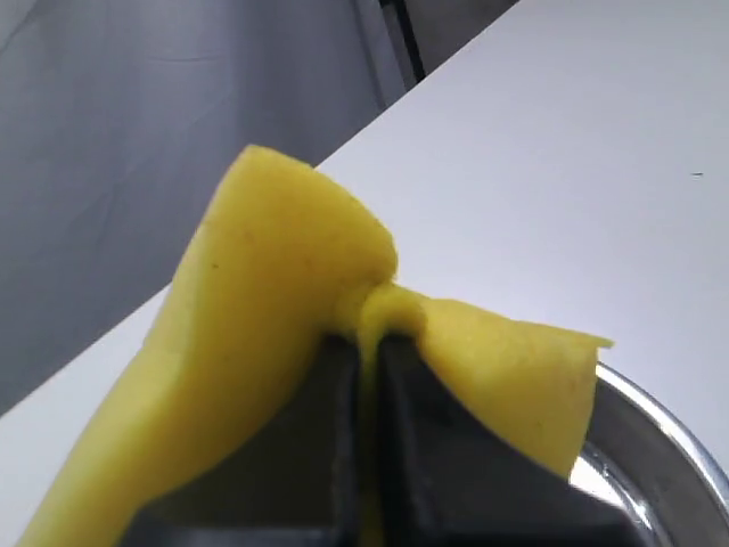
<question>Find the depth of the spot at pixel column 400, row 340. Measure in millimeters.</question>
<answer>111 millimeters.</answer>
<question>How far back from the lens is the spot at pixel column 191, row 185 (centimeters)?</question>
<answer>93 centimeters.</answer>
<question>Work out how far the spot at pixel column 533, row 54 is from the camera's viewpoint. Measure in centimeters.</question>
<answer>58 centimeters.</answer>
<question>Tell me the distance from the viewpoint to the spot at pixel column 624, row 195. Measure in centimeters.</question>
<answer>38 centimeters.</answer>
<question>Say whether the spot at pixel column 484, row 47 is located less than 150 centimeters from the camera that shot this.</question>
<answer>Yes.</answer>
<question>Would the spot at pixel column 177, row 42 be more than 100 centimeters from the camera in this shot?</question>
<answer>No.</answer>
